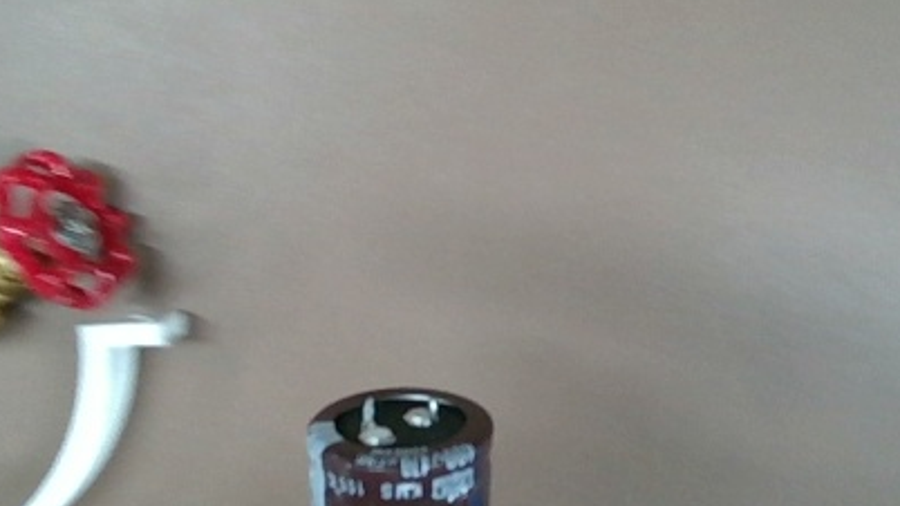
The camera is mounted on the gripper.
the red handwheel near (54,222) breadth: 1.9 in
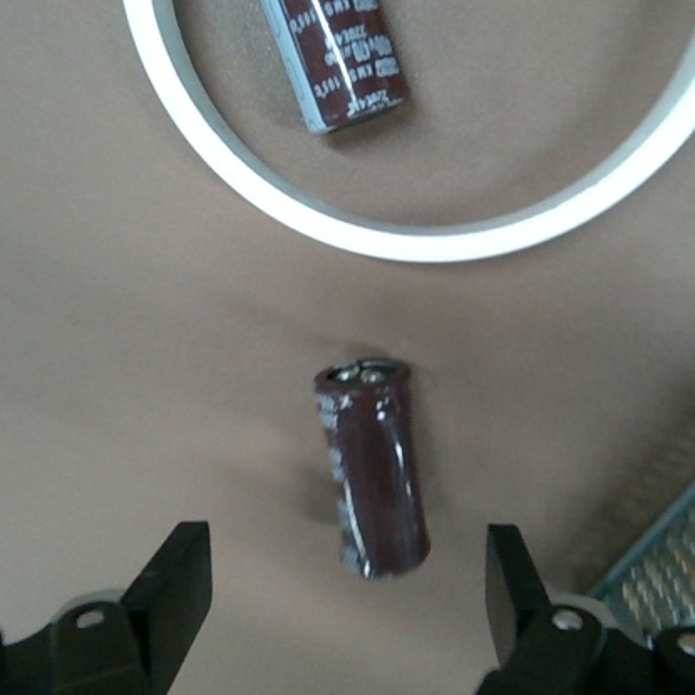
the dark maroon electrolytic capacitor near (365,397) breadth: 0.9 in
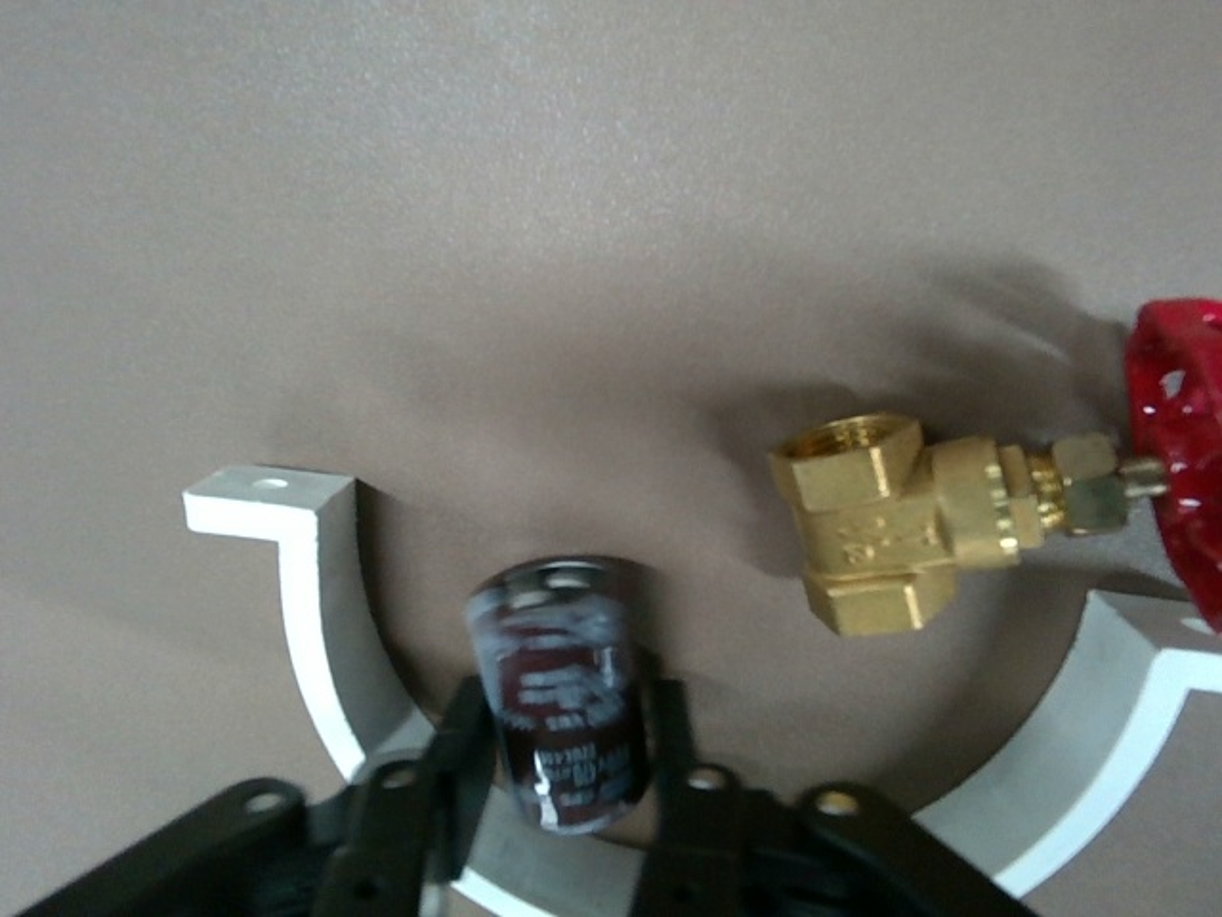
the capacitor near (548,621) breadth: 1.1 in
